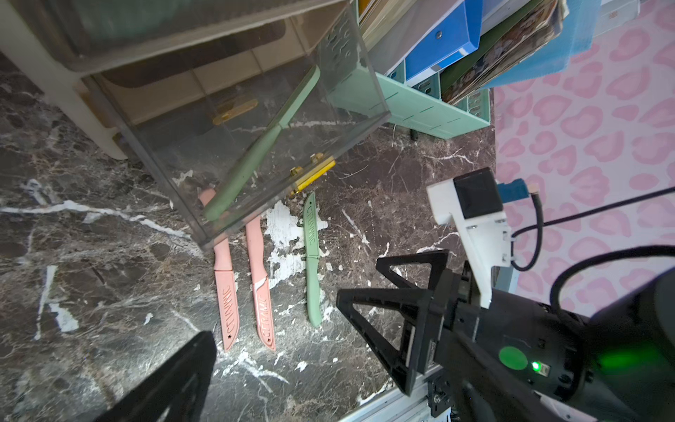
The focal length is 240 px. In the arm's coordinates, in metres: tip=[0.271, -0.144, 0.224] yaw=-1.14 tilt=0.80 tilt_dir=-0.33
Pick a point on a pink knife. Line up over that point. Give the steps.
Pink knife: at (226, 287)
Spot straight below the gripper: (222, 271)
Gap right in the picture ≈ 0.004 m
Gap up in the picture ≈ -0.017 m
Picture right, in the arm's axes = (cos(yaw), sin(yaw)) = (cos(-1.14), sin(-1.14)) = (0.418, -0.909)
Picture up, in the arm's axes = (-sin(yaw), cos(yaw)) = (0.909, 0.418)
Move = gap right · picture right + gap up · picture up = 0.004 · (0.418, -0.909) + (-0.017) · (0.909, 0.418) = (-0.014, -0.011) m
Goal = tip + move = (0.271, -0.144) + (-0.014, -0.011) = (0.257, -0.155) m
Distance to move = √((-0.014)² + (-0.011)²) = 0.018 m
Lined up to begin with (within 0.02 m)? 0.018 < 0.02, so yes
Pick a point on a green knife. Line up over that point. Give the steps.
Green knife: at (310, 204)
Spot straight below the gripper: (222, 271)
Gap right in the picture ≈ 0.109 m
Gap up in the picture ≈ 0.075 m
Picture right, in the arm's axes = (cos(yaw), sin(yaw)) = (cos(-1.14), sin(-1.14)) = (0.418, -0.909)
Picture up, in the arm's axes = (-sin(yaw), cos(yaw)) = (0.909, 0.418)
Move = gap right · picture right + gap up · picture up = 0.109 · (0.418, -0.909) + 0.075 · (0.909, 0.418) = (0.114, -0.068) m
Goal = tip + move = (0.271, -0.144) + (0.114, -0.068) = (0.385, -0.212) m
Distance to move = √(0.114² + (-0.068)²) = 0.133 m
Lined up to begin with (within 0.02 m)? 0.133 ≥ 0.02, so no
